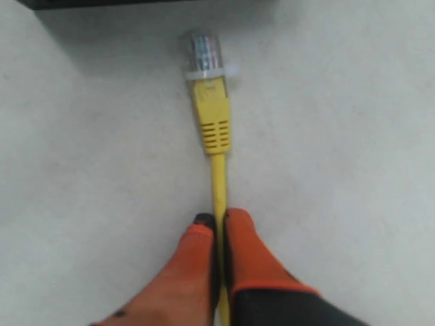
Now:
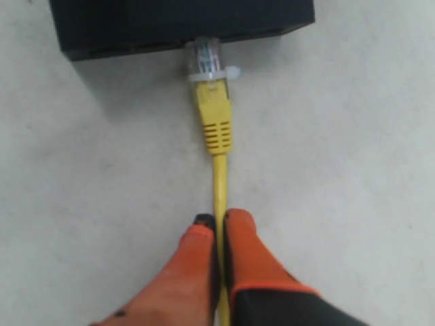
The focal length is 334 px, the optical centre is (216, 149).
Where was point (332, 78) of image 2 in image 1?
out of view
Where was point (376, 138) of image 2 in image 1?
[400, 65]
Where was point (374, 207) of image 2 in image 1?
[400, 146]
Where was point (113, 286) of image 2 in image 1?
[112, 242]
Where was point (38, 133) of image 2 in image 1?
[11, 84]
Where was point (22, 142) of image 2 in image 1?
out of view
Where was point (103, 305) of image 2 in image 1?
[105, 261]
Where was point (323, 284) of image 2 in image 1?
[344, 233]
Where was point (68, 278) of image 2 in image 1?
[64, 235]
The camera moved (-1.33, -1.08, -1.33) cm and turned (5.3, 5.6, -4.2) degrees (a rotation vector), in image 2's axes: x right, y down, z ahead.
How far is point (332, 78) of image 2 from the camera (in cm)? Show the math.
Same point in image 1: out of view, so can't triangulate
Estimated depth ≈ 15.2 cm
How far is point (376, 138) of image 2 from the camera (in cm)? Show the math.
Same point in image 1: (400, 65)
Lens distortion: small
Corrected for the turn = (400, 65) rotated by (-5.3, -5.6, 4.2) degrees = (361, 112)
Disparity in y = 112 − 138 = -26 px
Pixels from centre = 112 − 149 = -37 px
Depth = (focal length × move down − pixels from centre × move ahead) / disparity = (334 × (-1.08) − (-37) × (-1.33)) / (-26) = (-360.72 − 49.21) / (-26) = -409.93 / (-26) = 15.8 cm
